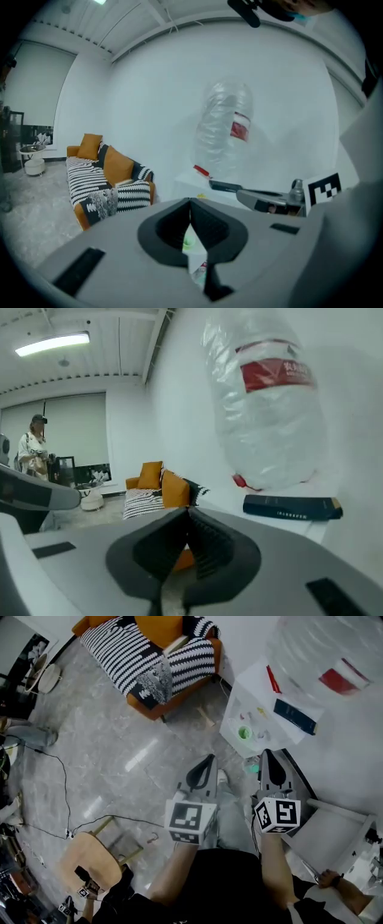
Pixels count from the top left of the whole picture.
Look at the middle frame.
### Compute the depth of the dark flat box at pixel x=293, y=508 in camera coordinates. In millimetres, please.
Around 173 mm.

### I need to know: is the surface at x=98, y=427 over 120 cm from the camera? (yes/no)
Yes.

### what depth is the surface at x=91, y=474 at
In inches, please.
I'd say 98.0 in.

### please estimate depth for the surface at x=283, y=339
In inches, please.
5.7 in from the camera.

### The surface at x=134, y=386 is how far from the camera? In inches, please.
Looks like 100.9 in.

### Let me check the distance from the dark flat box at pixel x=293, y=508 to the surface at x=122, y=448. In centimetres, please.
Just about 296.1 cm.

